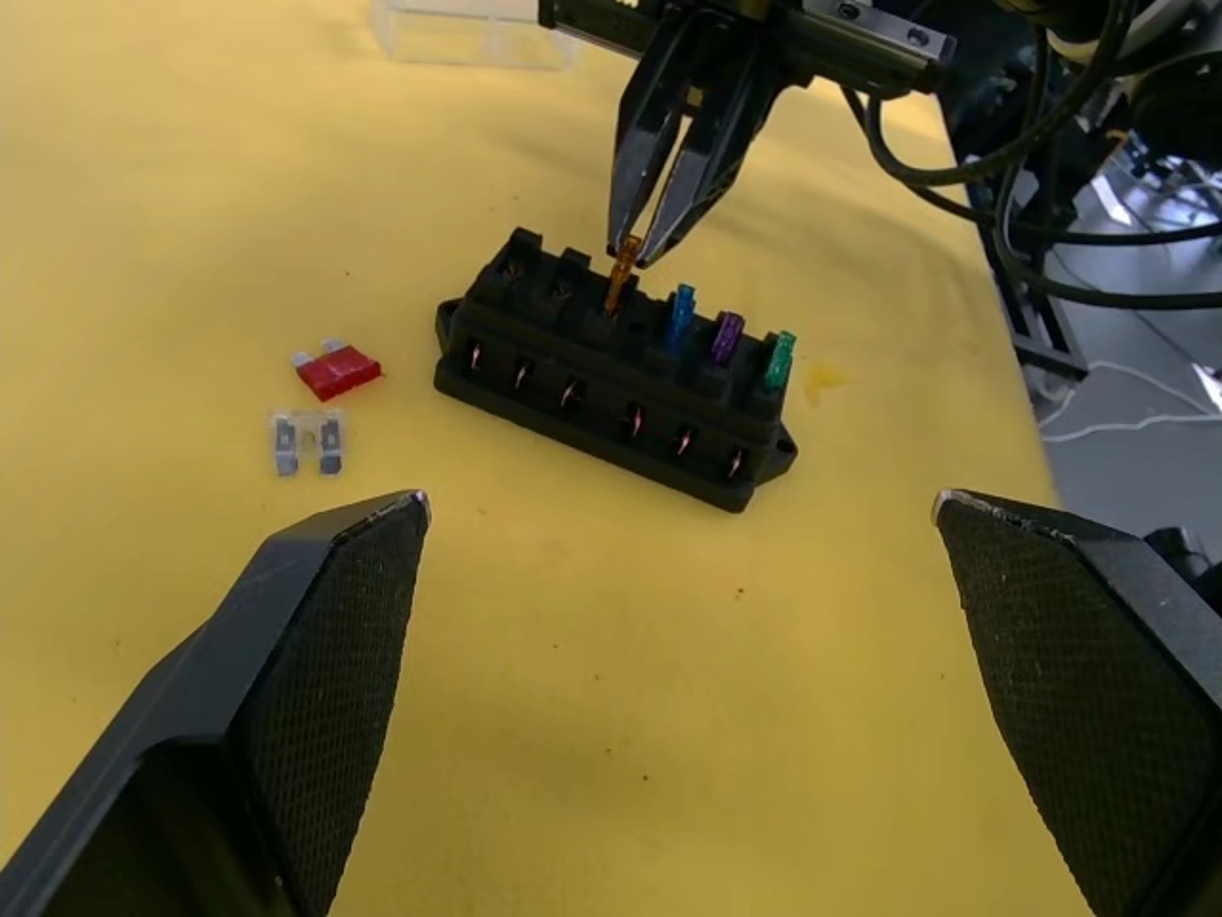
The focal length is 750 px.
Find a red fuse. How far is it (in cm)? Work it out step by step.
Pixel: (335, 369)
Edge pixels: (303, 380), (361, 354)
Size in the image = √((361 − 303)² + (380 − 354)²) = 64 px
Actual size ≈ 1.7 cm
Depth = focal length × actual size ÷ size in the image = 750 × 1.7 ÷ 64 = 19.9 cm
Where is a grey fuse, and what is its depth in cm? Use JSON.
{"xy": [308, 444], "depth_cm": 19.5}
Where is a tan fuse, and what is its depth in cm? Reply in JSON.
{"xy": [621, 279], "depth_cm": 20.1}
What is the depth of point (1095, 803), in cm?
6.9
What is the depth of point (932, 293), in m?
0.325
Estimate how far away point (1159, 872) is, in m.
0.062
